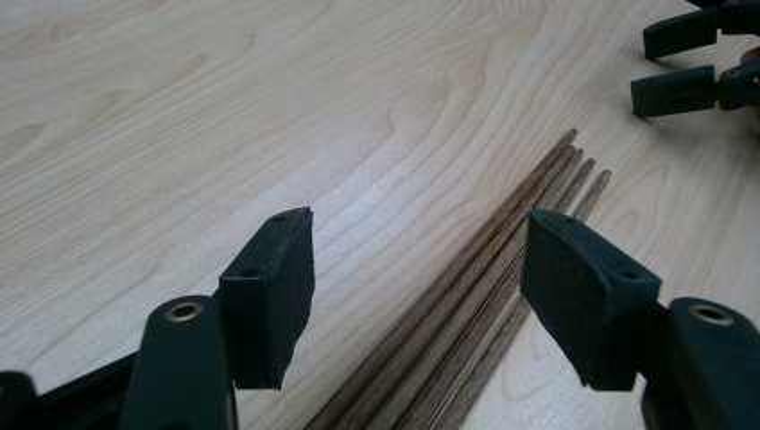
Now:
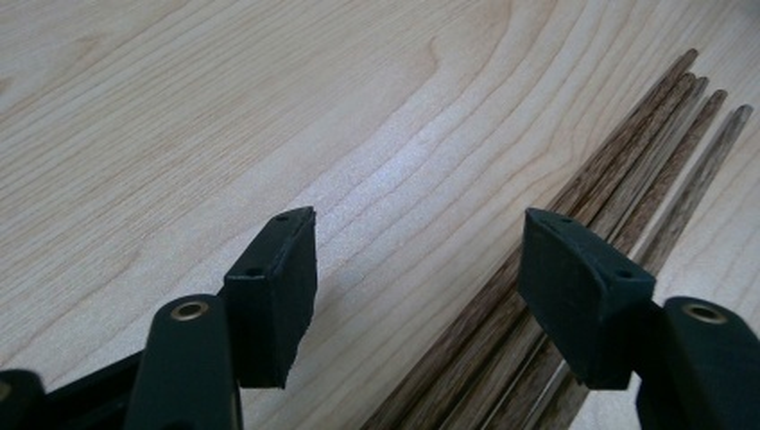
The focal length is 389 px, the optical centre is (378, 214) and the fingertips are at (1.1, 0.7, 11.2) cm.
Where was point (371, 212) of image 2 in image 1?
[343, 238]
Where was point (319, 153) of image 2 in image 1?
[303, 192]
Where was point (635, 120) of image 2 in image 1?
[533, 177]
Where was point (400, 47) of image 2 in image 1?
[365, 114]
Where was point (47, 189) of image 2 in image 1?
[80, 213]
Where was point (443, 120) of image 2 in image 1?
[397, 172]
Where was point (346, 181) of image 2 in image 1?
[324, 214]
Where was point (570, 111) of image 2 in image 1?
[489, 169]
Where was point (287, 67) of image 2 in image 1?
[277, 125]
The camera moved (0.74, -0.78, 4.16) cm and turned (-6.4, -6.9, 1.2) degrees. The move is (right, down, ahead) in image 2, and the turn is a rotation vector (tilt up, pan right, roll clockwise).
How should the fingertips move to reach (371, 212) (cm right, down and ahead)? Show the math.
Same point in image 1: (343, 238)
Lens distortion: small
With the camera's turn undone = (343, 238) rotated by (6.4, 6.9, -1.2) degrees = (390, 195)
Shift in x = 390 − 371 = 19 px
Pixels from centre = 390 − 378 = 12 px
Depth = (focal length × move right − pixels from centre × move ahead) / shift = (389 × 0.74 − 12 × 4.16) / 19 = (287.86 − 49.92) / 19 = 237.94 / 19 = 12.5 cm
Right of the camera = (x − centre x) × depth / focal length = (371 − 378) × 12.5 / 389 = -0.2 cm
Down from the camera = (y − centre y) × depth / focal length = (212 − 214) × 12.5 / 389 = -0.1 cm
From the fingertips = (right, down, depth) − fingertips = (-0.2, -0.1, 12.5) − (1.1, 0.7, 11.2) = (-1.3, -0.8, 1.3) cm
Would closing now pinch that exact spot? maybe
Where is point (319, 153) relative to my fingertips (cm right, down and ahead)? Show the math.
Same point in image 1: (303, 192)
Lens distortion: small
With the camera's turn undone = (303, 192) rotated by (6.4, 6.9, -1.2) degrees = (349, 150)
Shift in x = 349 − 319 = 30 px
Pixels from centre = 349 − 378 = -29 px
Depth = (focal length × move right − pixels from centre × move ahead) / shift = (389 × 0.74 − (-29) × 4.16) / 30 = (287.86 − (-120.64)) / 30 = 408.5 / 30 = 13.6 cm
Right of the camera = (x − centre x) × depth / focal length = (319 − 378) × 13.6 / 389 = -2.1 cm
Down from the camera = (y − centre y) × depth / focal length = (153 − 214) × 13.6 / 389 = -2.1 cm
From the fingertips = (right, down, depth) − fingertips = (-2.1, -2.1, 13.6) − (1.1, 0.7, 11.2) = (-3.2, -2.8, 2.4) cm
Would closing now pinch that exact spot? no
